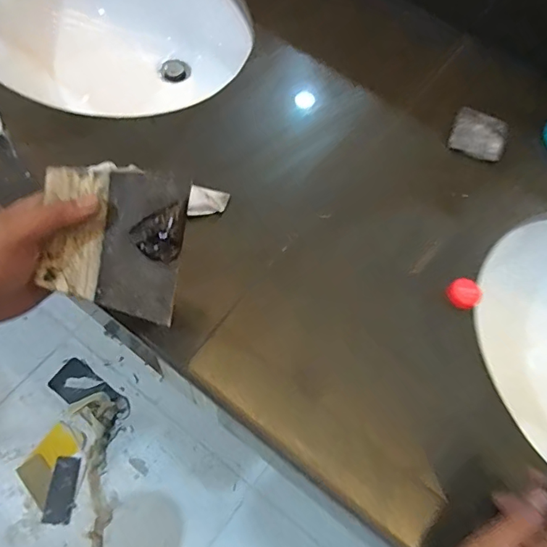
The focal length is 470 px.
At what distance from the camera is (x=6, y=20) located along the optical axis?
717 mm

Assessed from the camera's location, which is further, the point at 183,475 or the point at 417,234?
the point at 183,475

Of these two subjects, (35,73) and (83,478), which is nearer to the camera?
(35,73)

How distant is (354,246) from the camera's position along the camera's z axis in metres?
0.52

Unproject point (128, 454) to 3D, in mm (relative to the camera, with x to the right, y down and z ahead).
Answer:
(-347, 432, 1125)

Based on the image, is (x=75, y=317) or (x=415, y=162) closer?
(x=415, y=162)

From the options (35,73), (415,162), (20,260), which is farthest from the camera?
(35,73)

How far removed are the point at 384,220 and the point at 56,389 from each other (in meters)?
1.00

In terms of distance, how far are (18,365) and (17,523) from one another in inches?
14.28

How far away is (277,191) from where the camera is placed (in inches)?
20.87

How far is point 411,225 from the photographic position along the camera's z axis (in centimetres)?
50.7

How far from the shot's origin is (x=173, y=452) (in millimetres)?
1135

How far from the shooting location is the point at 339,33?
64.3 cm

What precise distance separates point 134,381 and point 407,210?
0.91 meters

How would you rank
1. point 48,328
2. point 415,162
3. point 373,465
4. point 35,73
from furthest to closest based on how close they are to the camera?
point 48,328
point 35,73
point 415,162
point 373,465

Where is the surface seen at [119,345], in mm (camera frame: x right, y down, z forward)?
(-405, 189, 1237)

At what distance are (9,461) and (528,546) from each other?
1.14 m

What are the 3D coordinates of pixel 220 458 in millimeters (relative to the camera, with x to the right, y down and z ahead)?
(-127, 446, 1134)

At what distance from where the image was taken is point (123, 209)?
1.107 ft

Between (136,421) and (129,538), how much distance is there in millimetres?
252

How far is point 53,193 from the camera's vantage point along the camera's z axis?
1.094ft

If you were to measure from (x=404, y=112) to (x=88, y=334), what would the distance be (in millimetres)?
1001

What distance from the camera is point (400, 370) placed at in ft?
1.62
